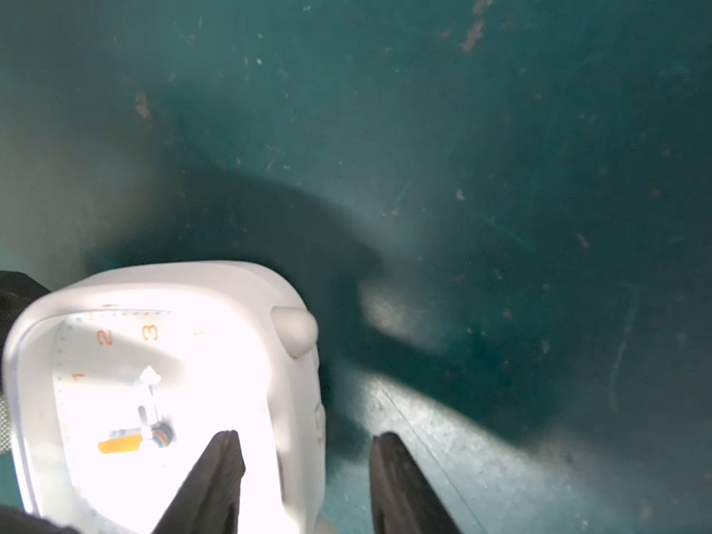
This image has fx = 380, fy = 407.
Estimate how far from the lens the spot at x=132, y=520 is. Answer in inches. 5 inches.
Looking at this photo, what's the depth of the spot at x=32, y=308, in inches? Around 4 inches.
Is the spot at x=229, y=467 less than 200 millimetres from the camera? Yes.
